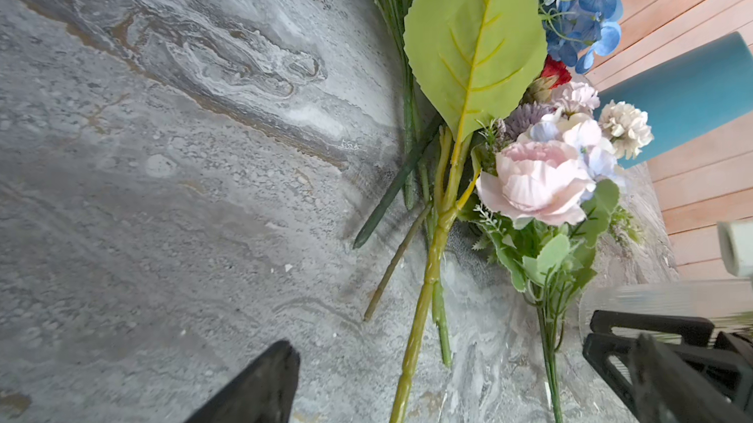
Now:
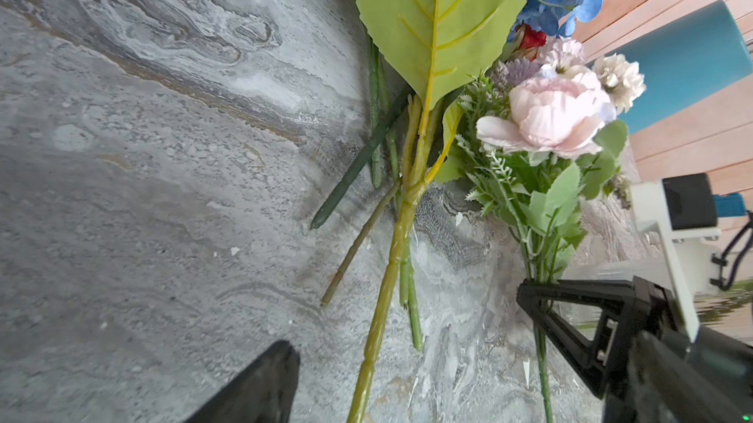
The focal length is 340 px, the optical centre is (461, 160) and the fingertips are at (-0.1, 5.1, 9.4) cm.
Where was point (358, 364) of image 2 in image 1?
[395, 377]
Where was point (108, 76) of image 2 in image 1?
[188, 111]
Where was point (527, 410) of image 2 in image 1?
out of view
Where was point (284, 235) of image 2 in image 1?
[329, 254]
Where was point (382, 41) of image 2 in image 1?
[423, 79]
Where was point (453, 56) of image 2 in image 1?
[482, 99]
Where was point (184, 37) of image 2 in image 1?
[248, 74]
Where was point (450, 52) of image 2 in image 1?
[480, 95]
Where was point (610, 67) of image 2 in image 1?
[615, 117]
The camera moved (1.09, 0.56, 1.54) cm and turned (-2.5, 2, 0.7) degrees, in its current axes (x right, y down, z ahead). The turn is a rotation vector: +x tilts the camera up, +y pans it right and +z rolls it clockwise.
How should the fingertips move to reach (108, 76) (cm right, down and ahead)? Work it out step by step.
In image 1: (188, 111)
Lens distortion: small
Corrected for the turn = (188, 111) rotated by (2.5, -2, -0.7) degrees = (165, 98)
Shift in x = 165 − 108 = 57 px
Pixels from centre = 165 − 461 = -296 px
Depth = (focal length × move right − pixels from centre × move ahead) ÷ shift = (340 × 1.09 − (-296) × 1.54) ÷ 57 = (370.6 − (-455.84)) ÷ 57 = 826.44 ÷ 57 = 14.5 cm
Right of the camera ≈ -15.1 cm
Down from the camera ≈ -3.4 cm
From the fingertips = (right, down, depth) − fingertips = (-15.1, -3.4, 14.5) − (-0.1, 5.1, 9.4) = (-15.0, -8.5, 5.1) cm
If I closed now, would that point be between the fingertips? no
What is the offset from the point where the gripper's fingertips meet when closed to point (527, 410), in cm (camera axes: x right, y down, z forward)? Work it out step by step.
In image 1: out of view, so can't triangulate
Depth by eye ≈ 26.8 cm
Right of the camera ≈ 5.2 cm
Down from the camera ≈ 18.4 cm
From the fingertips = (right, down, depth) − fingertips = (5.2, 18.4, 26.8) − (-0.1, 5.1, 9.4) = (5.3, 13.3, 17.4) cm
If I closed now, would that point be between the fingertips? no
